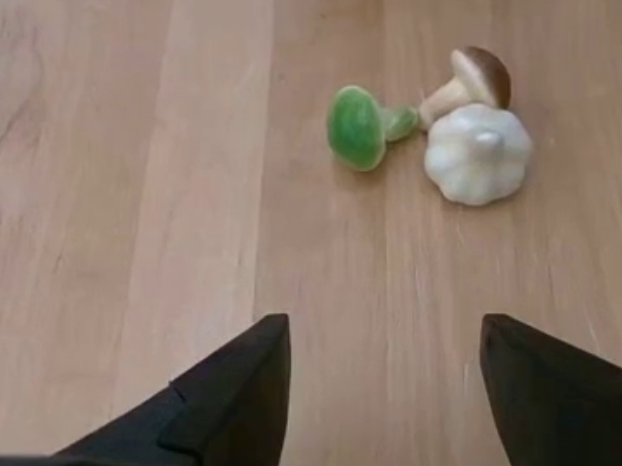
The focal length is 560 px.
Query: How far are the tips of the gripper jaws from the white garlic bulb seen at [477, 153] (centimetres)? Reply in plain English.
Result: About 10.3 cm.
